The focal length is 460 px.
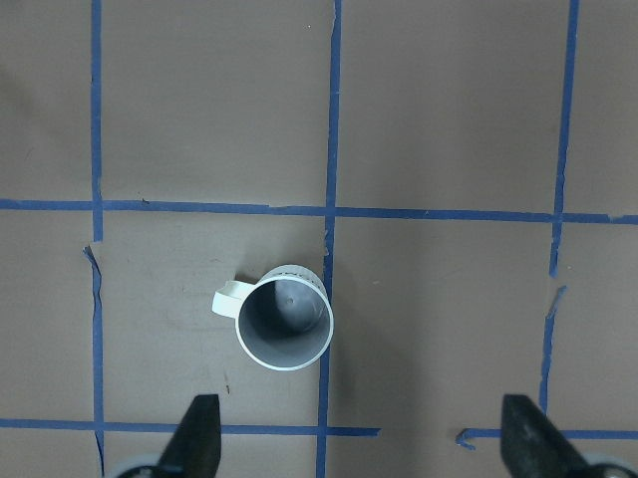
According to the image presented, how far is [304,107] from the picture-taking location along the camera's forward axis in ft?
1.54

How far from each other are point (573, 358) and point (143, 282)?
46.9 centimetres

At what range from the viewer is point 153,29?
461mm

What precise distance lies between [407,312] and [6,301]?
42.2 centimetres

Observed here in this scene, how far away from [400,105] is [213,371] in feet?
1.12

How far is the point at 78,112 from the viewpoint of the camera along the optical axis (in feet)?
1.53

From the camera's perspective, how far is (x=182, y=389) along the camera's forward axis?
1.622ft

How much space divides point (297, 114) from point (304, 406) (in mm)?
311

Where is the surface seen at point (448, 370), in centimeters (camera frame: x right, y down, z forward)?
(13.5, 14.3, 49.8)

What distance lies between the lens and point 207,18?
0.46 m

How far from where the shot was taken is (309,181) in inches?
18.81

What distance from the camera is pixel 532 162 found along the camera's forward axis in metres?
0.48

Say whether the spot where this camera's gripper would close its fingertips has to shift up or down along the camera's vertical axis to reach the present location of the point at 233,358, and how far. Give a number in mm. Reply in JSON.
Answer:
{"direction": "down", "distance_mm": 71}

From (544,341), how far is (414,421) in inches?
6.53

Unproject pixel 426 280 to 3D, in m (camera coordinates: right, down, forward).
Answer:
(0.109, 0.045, 0.489)

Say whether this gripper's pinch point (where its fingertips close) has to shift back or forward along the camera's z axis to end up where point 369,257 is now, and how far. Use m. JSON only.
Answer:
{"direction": "forward", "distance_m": 0.325}

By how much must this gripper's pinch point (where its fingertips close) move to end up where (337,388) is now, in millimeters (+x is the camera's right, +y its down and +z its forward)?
(3, 104, 337)

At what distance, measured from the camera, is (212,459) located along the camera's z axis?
137mm

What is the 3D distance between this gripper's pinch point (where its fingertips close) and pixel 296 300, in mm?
331

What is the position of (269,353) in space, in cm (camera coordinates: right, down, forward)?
(-5.0, 10.8, 43.2)

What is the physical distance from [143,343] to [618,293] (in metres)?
0.51

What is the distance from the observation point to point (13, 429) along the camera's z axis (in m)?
0.49
